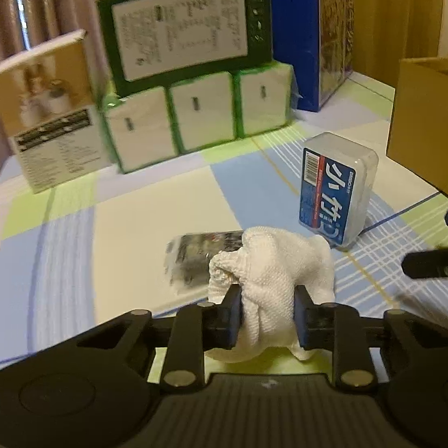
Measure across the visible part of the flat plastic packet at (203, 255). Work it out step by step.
Actual size ≈ 4.2 cm
Edge pixels: (202, 232), (205, 284)
Size in the image = √((205 - 202)² + (284 - 232)²) = 52 px
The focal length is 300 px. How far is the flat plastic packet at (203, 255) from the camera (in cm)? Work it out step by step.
Depth = focal length × actual size / size in the image = 300 × 4.2 / 52 = 24.2 cm
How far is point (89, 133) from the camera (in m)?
0.33
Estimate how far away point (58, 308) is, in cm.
21.2
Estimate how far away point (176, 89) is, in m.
0.33
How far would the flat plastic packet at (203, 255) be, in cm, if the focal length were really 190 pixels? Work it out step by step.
Depth = focal length × actual size / size in the image = 190 × 4.2 / 52 = 15.3 cm
